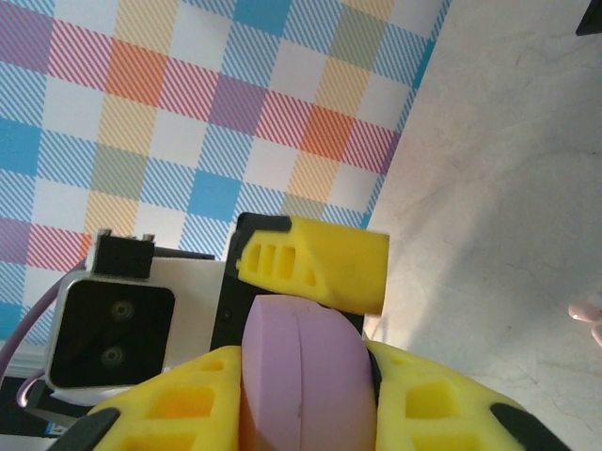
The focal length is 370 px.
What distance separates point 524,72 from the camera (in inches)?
16.54

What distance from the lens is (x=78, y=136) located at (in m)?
0.632

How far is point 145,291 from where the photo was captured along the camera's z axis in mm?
149

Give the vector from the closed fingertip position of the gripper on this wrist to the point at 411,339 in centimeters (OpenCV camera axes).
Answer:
(15.7, 12.1, 41.5)

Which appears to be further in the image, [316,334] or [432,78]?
[432,78]

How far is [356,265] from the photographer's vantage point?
0.106 m

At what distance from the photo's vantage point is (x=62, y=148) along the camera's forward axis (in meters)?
0.634

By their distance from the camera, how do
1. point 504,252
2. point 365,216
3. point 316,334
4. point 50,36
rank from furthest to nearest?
point 365,216, point 50,36, point 504,252, point 316,334

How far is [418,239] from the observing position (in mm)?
547

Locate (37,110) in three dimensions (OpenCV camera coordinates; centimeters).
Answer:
(-43.1, -19.4, 60.9)

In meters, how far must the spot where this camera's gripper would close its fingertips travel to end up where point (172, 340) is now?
0.087

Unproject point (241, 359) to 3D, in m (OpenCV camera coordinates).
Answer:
(-0.012, 0.030, 0.082)

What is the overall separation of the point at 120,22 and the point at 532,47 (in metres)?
0.592

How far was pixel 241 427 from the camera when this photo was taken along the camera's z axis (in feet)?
0.227

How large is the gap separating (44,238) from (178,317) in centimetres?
66.0

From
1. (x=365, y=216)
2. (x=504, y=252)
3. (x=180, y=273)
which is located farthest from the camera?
(x=365, y=216)

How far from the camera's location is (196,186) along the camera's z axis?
2.277 ft

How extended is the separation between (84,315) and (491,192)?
0.429 metres

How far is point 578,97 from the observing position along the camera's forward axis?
34.8 cm

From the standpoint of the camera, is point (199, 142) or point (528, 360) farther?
point (199, 142)

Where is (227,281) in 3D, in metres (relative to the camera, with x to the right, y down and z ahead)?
(-0.031, 0.025, 0.167)

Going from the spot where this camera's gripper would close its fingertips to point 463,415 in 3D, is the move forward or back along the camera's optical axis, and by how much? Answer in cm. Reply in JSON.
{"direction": "back", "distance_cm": 3.3}

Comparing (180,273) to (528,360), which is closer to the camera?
(180,273)

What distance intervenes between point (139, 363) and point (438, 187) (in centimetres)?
47.8

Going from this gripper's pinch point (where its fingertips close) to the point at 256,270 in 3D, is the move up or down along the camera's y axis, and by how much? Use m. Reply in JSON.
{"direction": "up", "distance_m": 0.019}

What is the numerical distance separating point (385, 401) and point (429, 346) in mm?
449

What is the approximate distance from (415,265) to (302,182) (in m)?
0.288
